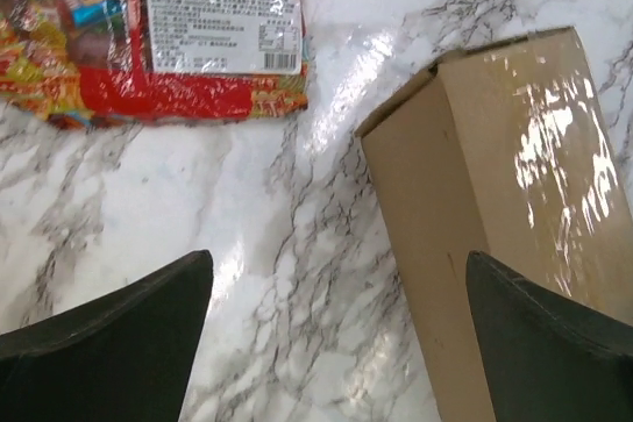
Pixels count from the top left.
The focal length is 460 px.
Would swinging the camera right bring the red snack pack at column 122, row 19 closer to the middle of the image? No.
If this photo were flipped left to right, which half would the red snack pack at column 122, row 19 appear in, right or left? Right.
